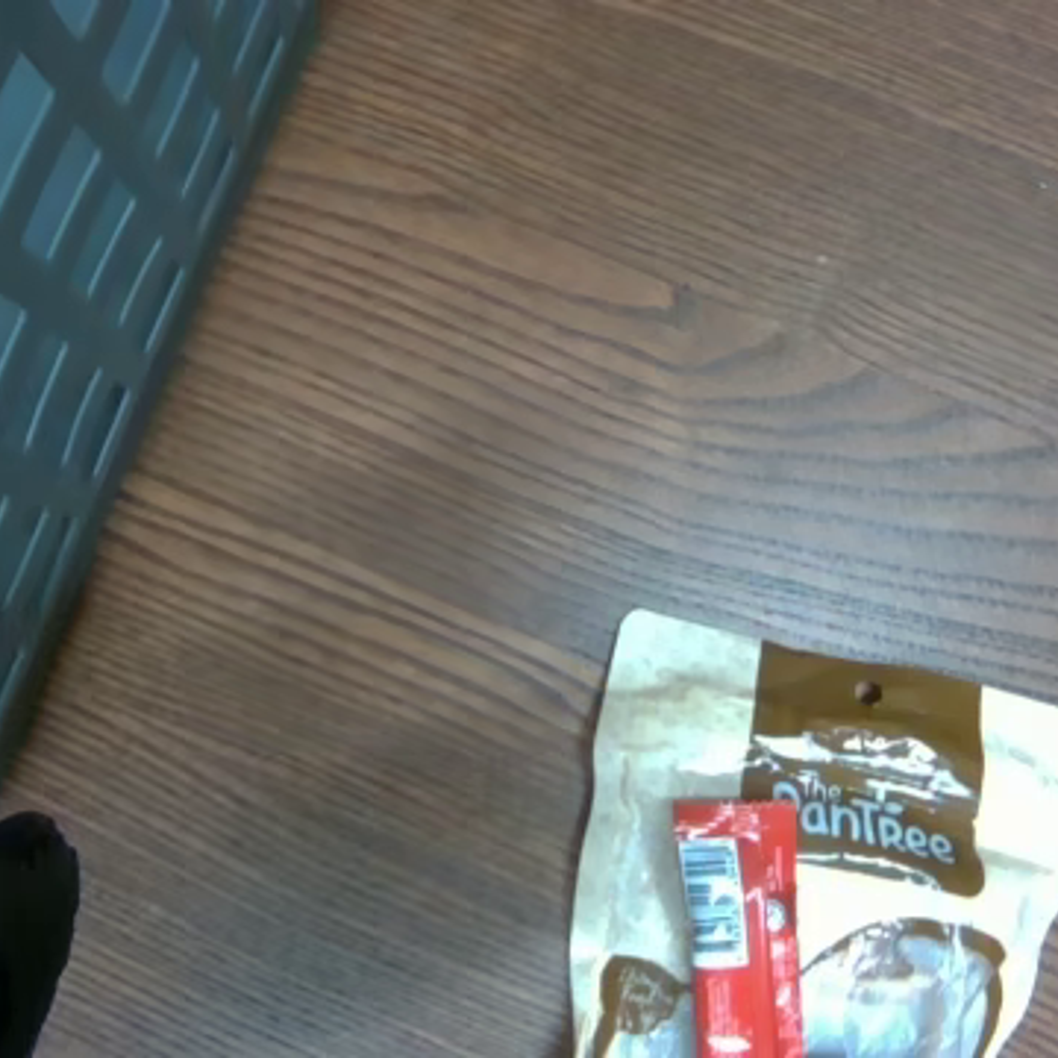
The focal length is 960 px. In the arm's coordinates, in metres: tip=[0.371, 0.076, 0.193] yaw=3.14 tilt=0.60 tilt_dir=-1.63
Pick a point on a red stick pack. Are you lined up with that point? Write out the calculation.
Red stick pack: pixel (733, 836)
Where the gripper would land, going straight down: (536, 737)
Error right in the image ≈ 0.054 m
Error up in the image ≈ -0.024 m
Image right, in the arm's axes = (cos(yaw), sin(yaw)) = (cos(3.14), sin(3.14)) = (-1.000, 0.002)
Image up, in the arm's axes = (-sin(yaw), cos(yaw)) = (-0.002, -1.000)
Move = error right × image right + error up × image up = 0.054 × (-1.000, 0.002) + (-0.024) × (-0.002, -1.000) = (-0.054, 0.024) m
New position = tip + move = (0.371, 0.076) + (-0.054, 0.024) = (0.317, 0.100) m
Distance to move = √((-0.054)² + 0.024²) = 0.059 m
Lined up (within 0.02 m)? 0.059 ≥ 0.02, so no
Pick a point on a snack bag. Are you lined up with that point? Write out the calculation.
Snack bag: pixel (936, 774)
Where the gripper would land, going straight down: (536, 737)
Error right in the image ≈ 0.116 m
Error up in the image ≈ -0.009 m
Image right, in the arm's axes = (cos(yaw), sin(yaw)) = (cos(3.14), sin(3.14)) = (-1.000, 0.002)
Image up, in the arm's axes = (-sin(yaw), cos(yaw)) = (-0.002, -1.000)
Move = error right × image right + error up × image up = 0.116 × (-1.000, 0.002) + (-0.009) × (-0.002, -1.000) = (-0.116, 0.009) m
New position = tip + move = (0.371, 0.076) + (-0.116, 0.009) = (0.255, 0.085) m
Distance to move = √((-0.116)² + 0.009²) = 0.116 m
Lined up (within 0.02 m)? 0.116 ≥ 0.02, so no
